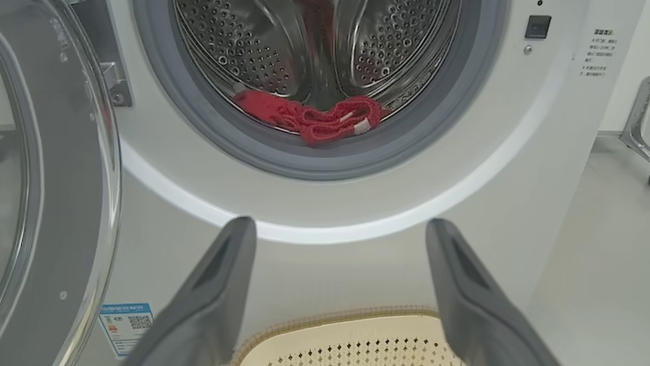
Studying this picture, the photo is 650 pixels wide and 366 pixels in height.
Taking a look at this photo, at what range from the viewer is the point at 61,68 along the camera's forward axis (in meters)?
0.223

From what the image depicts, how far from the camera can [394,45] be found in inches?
27.18

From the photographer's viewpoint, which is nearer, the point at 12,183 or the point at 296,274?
the point at 12,183

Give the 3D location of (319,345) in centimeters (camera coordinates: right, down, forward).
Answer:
(-0.6, 18.0, 49.1)

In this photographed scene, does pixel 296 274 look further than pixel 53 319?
Yes

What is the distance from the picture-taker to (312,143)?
18.34 inches

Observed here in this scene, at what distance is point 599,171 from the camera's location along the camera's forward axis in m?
1.002

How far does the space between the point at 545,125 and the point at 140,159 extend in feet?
1.275

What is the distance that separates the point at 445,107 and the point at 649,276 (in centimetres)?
60.2

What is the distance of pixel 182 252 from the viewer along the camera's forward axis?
18.35 inches

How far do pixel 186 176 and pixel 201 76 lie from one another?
0.327 feet

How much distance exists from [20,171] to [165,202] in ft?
0.553

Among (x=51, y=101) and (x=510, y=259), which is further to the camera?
(x=510, y=259)

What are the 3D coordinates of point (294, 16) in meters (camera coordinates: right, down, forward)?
(-0.051, -0.272, 0.697)

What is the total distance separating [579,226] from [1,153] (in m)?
0.908

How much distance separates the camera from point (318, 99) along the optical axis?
2.484 ft

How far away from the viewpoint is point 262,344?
46.5 cm

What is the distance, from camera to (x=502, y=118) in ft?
1.371

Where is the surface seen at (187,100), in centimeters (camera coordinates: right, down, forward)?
(-12.3, -7.3, 39.1)

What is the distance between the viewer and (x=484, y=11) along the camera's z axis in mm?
357

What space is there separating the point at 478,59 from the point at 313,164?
0.187m
